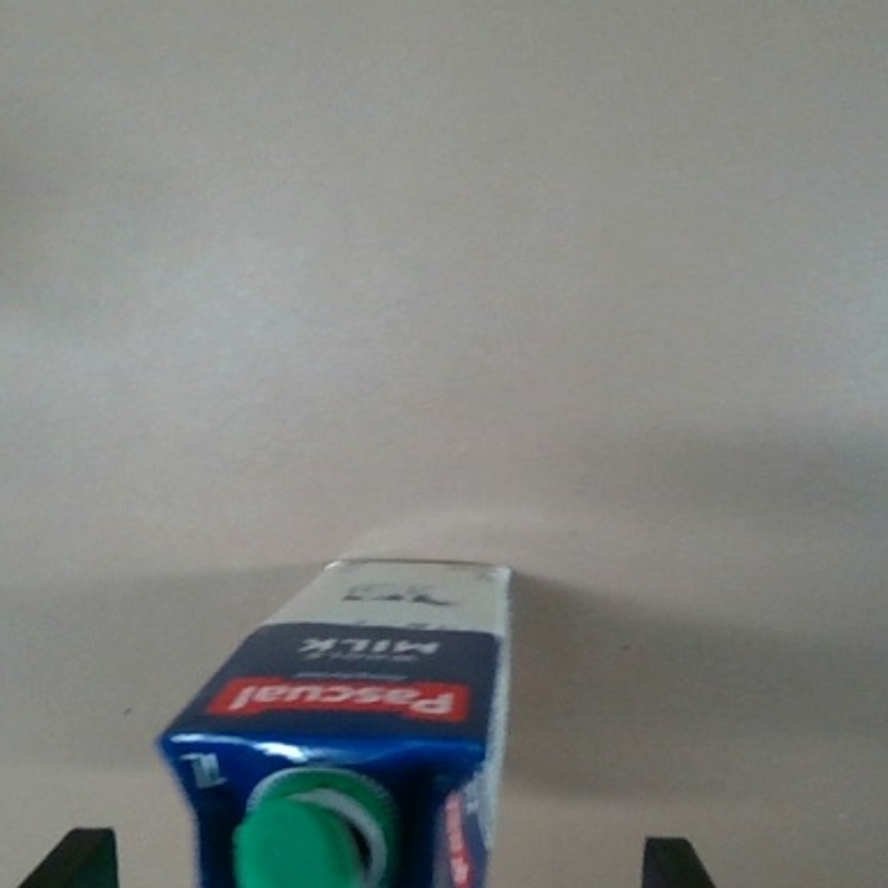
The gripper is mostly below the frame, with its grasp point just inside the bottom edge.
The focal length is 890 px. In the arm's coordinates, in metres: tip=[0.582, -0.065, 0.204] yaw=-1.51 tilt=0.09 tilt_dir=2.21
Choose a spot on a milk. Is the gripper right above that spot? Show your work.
Milk: pixel (350, 827)
Spot straight below the gripper: (390, 852)
Offset right in the picture ≈ -0.008 m
Offset up in the picture ≈ 0.005 m
Picture right, in the arm's axes = (cos(yaw), sin(yaw)) = (cos(-1.51), sin(-1.51)) = (0.061, -0.998)
Picture up, in the arm's axes = (-sin(yaw), cos(yaw)) = (0.998, 0.061)
Move = offset right * picture right + offset up * picture up = -0.008 * (0.061, -0.998) + 0.005 * (0.998, 0.061) = (0.005, 0.008) m
New position = tip + move = (0.582, -0.065) + (0.005, 0.008) = (0.587, -0.057) m
Distance to move = sqrt(0.005^2 + 0.008^2) = 0.009 m
Lined up (within 0.02 m)? 0.009 < 0.02, so yes
